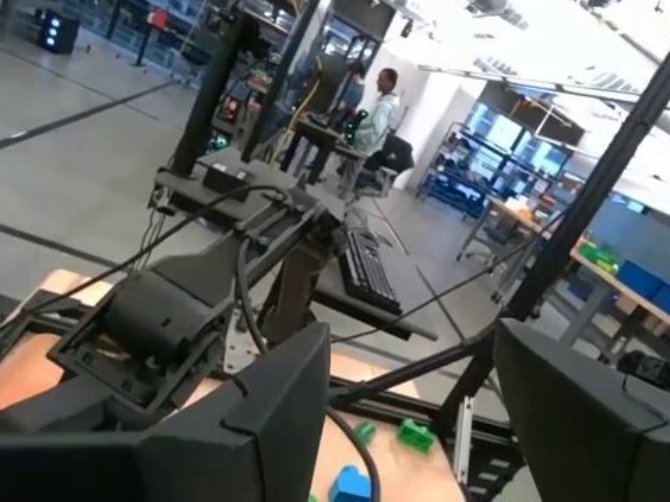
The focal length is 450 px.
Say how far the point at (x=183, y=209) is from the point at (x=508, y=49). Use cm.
470.9 cm.
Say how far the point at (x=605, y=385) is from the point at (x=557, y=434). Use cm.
1.3 cm.
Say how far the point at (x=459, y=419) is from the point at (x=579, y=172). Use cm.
507.0 cm.
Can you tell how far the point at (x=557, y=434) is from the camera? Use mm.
74 mm.
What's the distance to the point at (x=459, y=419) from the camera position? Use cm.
84.0 cm.
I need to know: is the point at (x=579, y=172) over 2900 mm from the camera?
Yes.
